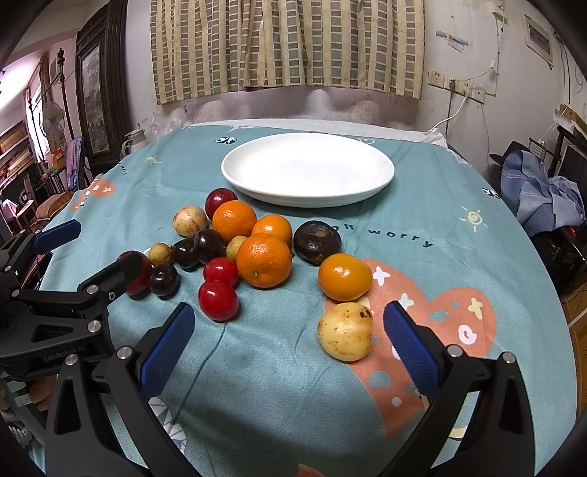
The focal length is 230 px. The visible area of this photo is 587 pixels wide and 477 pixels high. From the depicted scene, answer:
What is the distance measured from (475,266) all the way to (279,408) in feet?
0.70

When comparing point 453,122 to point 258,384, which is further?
point 453,122

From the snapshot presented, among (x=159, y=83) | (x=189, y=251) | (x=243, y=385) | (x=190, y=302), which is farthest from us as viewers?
(x=159, y=83)

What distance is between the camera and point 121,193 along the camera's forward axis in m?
0.34

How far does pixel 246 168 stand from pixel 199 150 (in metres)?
0.21

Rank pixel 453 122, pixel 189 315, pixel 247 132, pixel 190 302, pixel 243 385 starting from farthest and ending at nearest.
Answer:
1. pixel 453 122
2. pixel 247 132
3. pixel 190 302
4. pixel 243 385
5. pixel 189 315

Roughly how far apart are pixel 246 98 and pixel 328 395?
1.28 metres

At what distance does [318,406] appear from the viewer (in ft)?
0.36

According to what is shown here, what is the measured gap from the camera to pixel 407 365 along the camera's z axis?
2.94 inches

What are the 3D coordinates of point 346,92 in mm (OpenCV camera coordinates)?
(270, -717, 909)

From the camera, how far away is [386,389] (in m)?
0.11

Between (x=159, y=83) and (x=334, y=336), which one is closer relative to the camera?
(x=334, y=336)

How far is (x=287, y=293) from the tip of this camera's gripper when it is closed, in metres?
0.05

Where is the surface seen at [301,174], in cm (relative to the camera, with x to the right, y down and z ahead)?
(1.6, -10.1, 33.7)

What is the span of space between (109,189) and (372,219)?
488 millimetres

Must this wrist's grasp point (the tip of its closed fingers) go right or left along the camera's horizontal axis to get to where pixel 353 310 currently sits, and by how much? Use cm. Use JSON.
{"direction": "right", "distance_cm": 3.8}

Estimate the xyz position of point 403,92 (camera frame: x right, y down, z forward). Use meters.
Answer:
(0.490, -0.641, 0.739)

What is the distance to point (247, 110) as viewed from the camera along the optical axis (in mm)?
1080

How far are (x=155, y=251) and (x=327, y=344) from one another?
178mm

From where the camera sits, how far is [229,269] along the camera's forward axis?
0.18 metres

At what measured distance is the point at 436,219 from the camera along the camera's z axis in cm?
23.0

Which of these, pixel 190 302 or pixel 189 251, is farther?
pixel 189 251

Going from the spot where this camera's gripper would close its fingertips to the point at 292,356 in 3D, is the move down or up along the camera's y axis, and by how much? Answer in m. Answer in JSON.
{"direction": "down", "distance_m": 0.042}

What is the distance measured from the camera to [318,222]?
221 mm

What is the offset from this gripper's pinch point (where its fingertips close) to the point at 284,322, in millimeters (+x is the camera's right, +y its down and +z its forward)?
(-5, 24, 30)

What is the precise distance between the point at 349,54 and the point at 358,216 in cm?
91.8

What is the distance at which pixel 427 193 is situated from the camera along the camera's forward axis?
0.27 meters
